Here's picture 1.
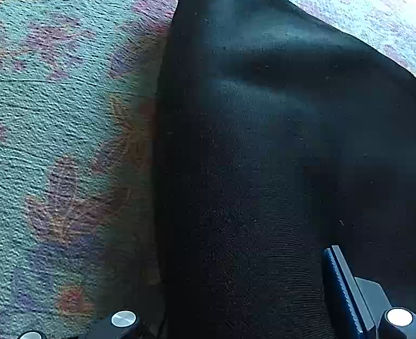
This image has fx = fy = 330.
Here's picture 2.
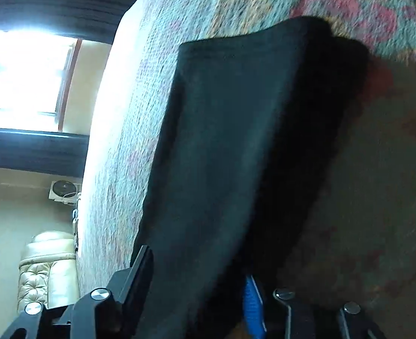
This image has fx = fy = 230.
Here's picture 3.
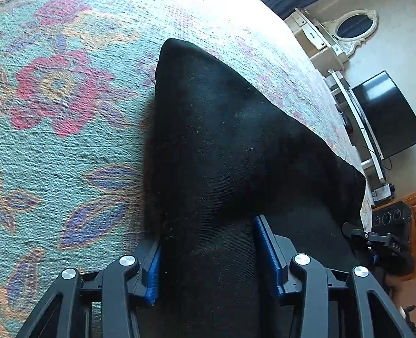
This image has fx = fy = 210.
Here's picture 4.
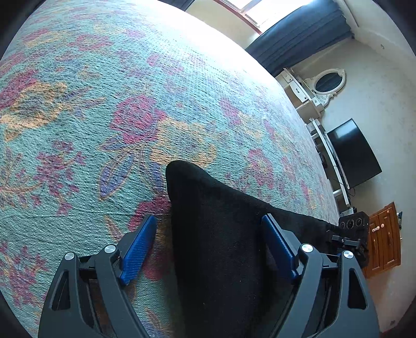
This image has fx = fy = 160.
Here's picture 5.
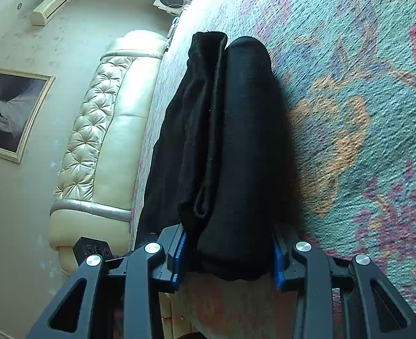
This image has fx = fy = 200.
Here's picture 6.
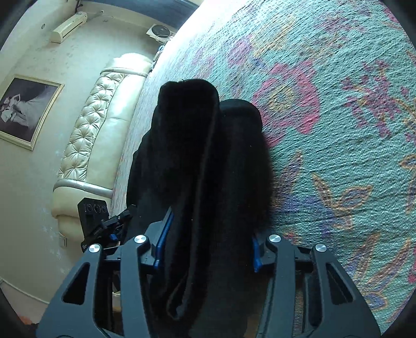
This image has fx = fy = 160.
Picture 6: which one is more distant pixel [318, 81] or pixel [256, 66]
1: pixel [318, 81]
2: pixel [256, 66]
2: pixel [256, 66]
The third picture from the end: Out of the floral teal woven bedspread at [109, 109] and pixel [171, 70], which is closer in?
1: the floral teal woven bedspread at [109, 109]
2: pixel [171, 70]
1: the floral teal woven bedspread at [109, 109]
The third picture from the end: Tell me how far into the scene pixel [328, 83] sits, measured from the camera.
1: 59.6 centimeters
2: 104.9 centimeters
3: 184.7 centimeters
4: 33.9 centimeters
3: 184.7 centimeters
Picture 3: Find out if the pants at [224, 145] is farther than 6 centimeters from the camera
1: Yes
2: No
1: Yes
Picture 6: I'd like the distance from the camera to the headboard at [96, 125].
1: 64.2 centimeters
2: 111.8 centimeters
2: 111.8 centimeters
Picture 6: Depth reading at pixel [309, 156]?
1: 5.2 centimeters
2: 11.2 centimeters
2: 11.2 centimeters
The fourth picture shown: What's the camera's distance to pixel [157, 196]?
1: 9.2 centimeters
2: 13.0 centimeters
2: 13.0 centimeters
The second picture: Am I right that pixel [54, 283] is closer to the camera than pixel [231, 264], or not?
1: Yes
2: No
2: No
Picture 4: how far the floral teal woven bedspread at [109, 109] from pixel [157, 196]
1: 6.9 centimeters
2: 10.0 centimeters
2: 10.0 centimeters
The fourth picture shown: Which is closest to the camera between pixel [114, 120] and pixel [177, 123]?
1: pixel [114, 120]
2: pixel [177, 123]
1: pixel [114, 120]
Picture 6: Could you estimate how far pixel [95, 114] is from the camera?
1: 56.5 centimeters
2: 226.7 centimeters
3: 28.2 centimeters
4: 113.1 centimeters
4: 113.1 centimeters
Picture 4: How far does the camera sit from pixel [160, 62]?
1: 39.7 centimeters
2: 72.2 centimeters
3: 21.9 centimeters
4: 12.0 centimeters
3: 21.9 centimeters
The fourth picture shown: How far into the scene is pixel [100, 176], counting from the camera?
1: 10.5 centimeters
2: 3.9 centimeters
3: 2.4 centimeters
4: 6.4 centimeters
1: 10.5 centimeters
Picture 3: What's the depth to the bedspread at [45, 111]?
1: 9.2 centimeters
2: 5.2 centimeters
1: 9.2 centimeters
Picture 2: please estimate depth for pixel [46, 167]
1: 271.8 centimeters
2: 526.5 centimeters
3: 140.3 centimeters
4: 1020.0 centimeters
1: 271.8 centimeters
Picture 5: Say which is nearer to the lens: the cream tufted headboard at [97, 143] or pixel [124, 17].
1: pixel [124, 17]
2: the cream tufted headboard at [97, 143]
2: the cream tufted headboard at [97, 143]
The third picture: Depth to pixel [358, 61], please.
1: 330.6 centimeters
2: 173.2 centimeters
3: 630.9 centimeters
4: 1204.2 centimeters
2: 173.2 centimeters
